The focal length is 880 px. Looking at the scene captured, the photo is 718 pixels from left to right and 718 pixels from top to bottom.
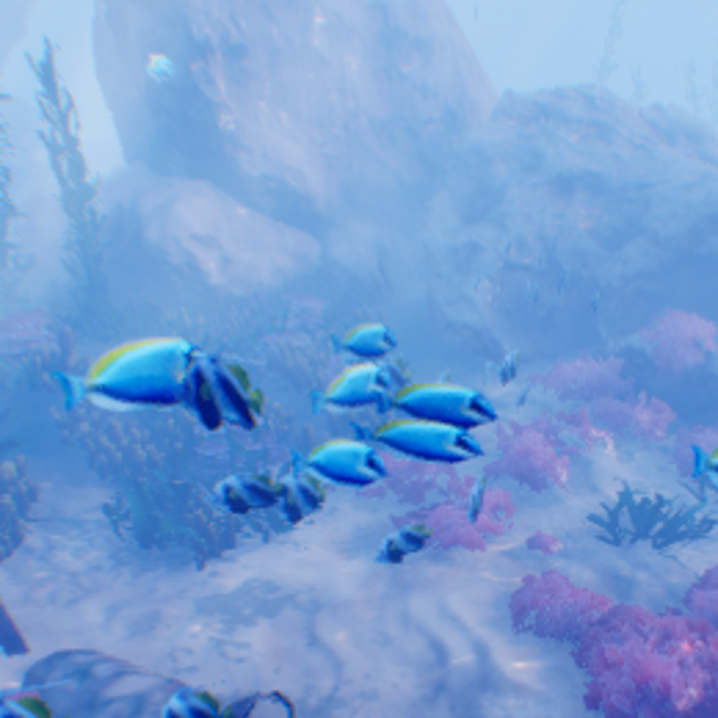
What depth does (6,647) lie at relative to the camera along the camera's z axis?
32.3ft

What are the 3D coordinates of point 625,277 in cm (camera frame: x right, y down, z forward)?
(522, -157, 1717)

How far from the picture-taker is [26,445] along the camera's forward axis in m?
14.1

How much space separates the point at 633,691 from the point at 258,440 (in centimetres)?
784

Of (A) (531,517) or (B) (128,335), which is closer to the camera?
(A) (531,517)

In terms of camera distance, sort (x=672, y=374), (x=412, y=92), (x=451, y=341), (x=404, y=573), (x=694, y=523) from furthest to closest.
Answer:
(x=412, y=92), (x=451, y=341), (x=672, y=374), (x=694, y=523), (x=404, y=573)

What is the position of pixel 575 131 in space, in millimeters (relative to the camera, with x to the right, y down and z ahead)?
(4885, -4890, 20222)

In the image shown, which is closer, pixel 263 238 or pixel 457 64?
pixel 263 238

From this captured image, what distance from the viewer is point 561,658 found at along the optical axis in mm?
9284

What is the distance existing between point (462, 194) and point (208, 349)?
22.3 feet

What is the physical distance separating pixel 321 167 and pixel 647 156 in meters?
7.25

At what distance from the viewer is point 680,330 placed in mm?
14746

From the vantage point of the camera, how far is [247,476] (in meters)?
7.00

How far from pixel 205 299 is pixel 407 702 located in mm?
12181

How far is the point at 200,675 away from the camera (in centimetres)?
942

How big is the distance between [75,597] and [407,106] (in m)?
15.4

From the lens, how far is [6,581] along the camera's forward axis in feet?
37.6

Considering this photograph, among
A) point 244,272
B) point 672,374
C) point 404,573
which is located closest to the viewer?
point 404,573

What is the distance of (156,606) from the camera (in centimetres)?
1095

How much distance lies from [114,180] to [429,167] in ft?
23.5

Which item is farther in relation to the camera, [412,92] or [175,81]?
[412,92]

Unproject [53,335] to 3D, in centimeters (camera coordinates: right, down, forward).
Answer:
(-479, -17, 1644)

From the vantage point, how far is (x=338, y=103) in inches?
876
